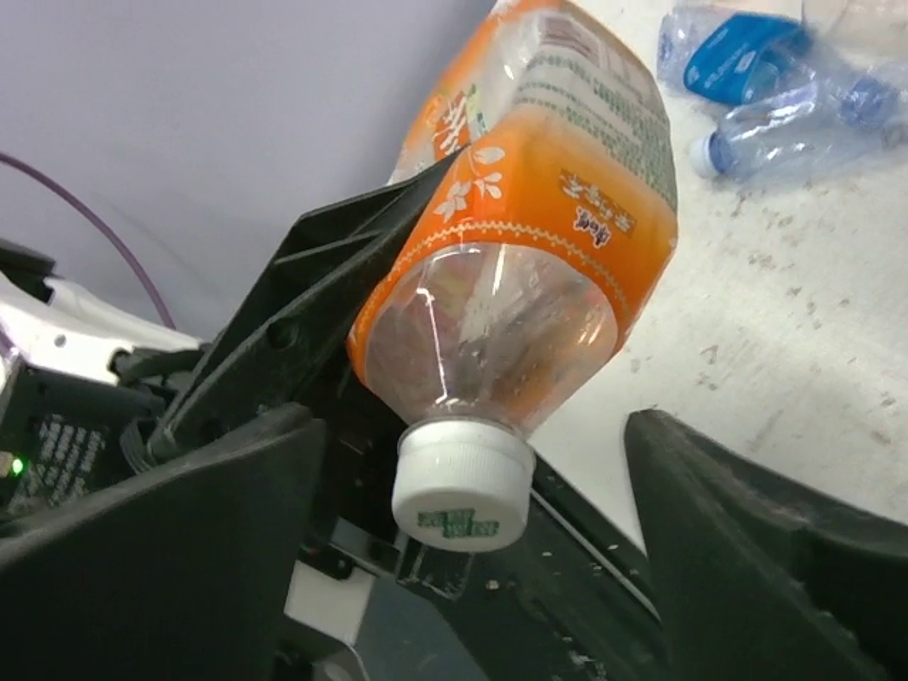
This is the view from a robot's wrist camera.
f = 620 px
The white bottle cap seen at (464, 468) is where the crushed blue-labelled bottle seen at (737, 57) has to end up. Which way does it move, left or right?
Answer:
Left.
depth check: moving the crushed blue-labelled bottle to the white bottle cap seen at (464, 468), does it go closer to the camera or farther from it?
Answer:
Closer.
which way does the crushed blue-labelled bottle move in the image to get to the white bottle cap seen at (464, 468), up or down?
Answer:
Down.
